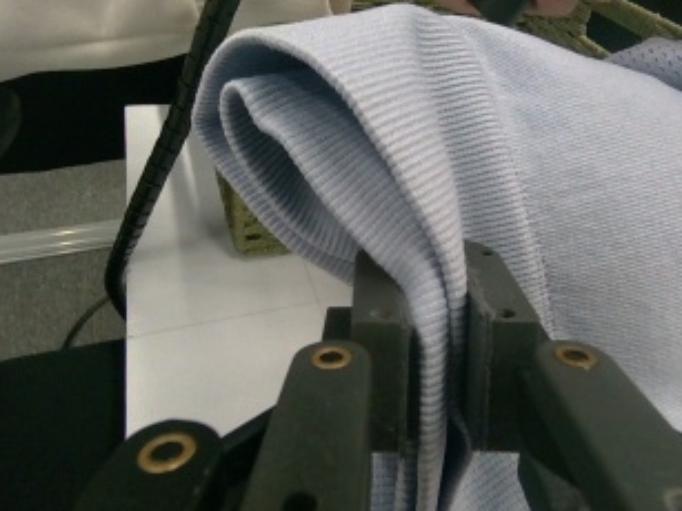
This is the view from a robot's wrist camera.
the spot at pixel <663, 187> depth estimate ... 12 cm
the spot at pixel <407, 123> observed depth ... 9 cm
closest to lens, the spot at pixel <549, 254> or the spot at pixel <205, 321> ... the spot at pixel <549, 254>
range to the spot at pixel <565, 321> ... 11 cm
